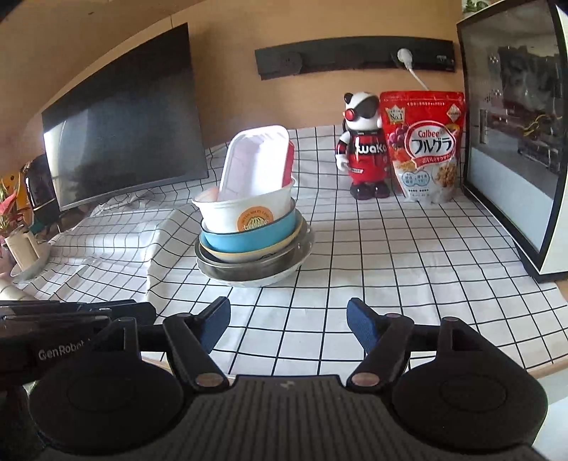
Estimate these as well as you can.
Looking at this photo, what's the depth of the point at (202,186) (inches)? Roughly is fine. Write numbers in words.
Twenty-eight inches.

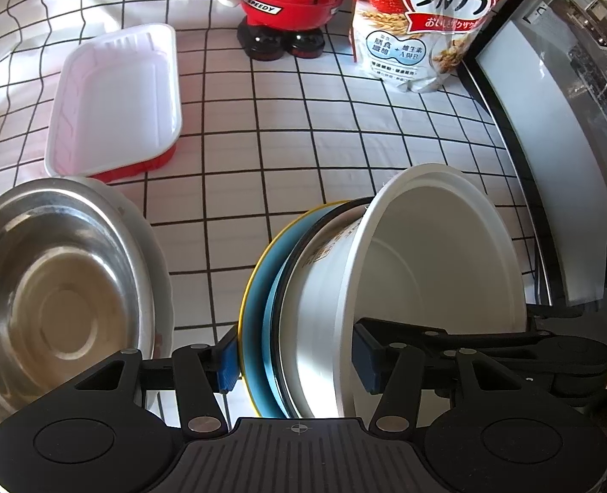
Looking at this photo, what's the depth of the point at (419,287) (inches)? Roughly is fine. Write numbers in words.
Seven inches.

